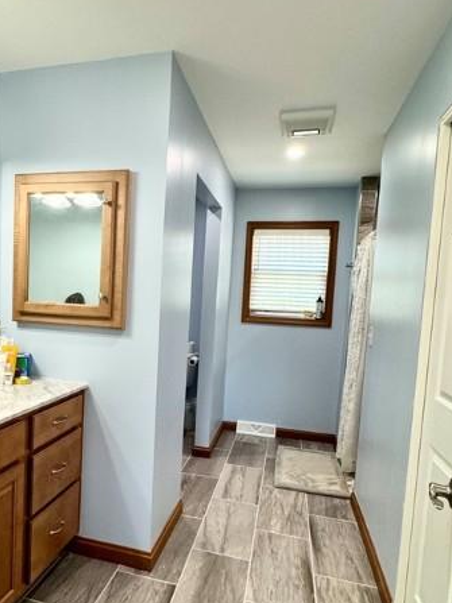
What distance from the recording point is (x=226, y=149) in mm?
3272

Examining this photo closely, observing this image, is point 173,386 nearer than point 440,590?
No

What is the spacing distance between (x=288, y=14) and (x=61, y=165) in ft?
3.92

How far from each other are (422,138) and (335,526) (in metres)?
2.25

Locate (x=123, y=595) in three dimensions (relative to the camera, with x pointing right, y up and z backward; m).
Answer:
(-0.48, -1.37, -1.77)

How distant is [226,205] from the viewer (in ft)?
12.4

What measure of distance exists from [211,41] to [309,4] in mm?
429

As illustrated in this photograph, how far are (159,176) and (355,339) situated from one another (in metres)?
2.31

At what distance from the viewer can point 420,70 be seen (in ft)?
7.22

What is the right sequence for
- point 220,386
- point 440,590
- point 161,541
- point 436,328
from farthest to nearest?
point 220,386
point 161,541
point 436,328
point 440,590

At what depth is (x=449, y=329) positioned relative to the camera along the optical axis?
5.52ft

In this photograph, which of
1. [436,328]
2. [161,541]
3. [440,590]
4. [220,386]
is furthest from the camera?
[220,386]

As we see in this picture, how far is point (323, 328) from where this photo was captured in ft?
14.1

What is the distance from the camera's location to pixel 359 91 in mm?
2412

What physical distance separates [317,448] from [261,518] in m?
1.55

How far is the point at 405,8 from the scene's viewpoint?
1.77 m

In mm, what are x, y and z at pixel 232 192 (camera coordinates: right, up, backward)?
(19, 1051, -4182)

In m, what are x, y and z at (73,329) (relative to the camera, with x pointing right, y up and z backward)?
(-0.80, -0.15, -2.03)

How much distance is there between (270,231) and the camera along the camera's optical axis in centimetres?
440

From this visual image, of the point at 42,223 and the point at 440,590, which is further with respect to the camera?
the point at 42,223

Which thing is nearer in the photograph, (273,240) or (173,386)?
(173,386)

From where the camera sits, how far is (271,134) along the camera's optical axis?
2.96 m

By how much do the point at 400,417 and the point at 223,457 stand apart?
6.43ft
